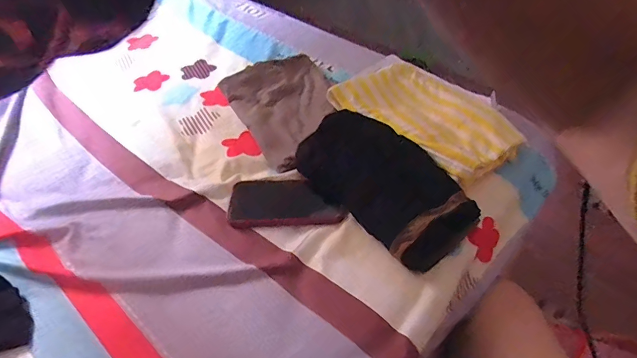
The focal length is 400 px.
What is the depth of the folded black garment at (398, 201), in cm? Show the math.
Opposite edges: (316, 128), (459, 245)
Actual size across the line of sight ≈ 25.8 cm
Size in pixels = √((459 − 316)² + (245 − 128)²) = 185 px
Distance from the camera = focal length × actual size ÷ size in pixels = 400 × 25.8 ÷ 185 = 55.8 cm
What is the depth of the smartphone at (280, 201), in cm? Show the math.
Opposite edges: (227, 217), (347, 212)
Actual size across the line of sight ≈ 17.2 cm
Size in pixels = √((347 − 227)² + (217 − 212)²) = 120 px
Distance from the camera = focal length × actual size ÷ size in pixels = 400 × 17.2 ÷ 120 = 57.3 cm
